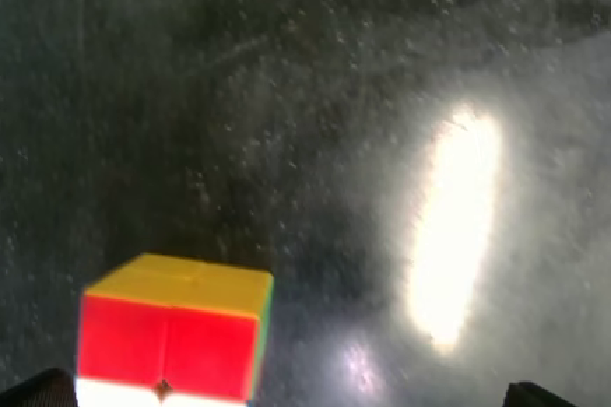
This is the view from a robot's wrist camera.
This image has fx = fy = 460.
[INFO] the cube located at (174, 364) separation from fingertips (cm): 4.7
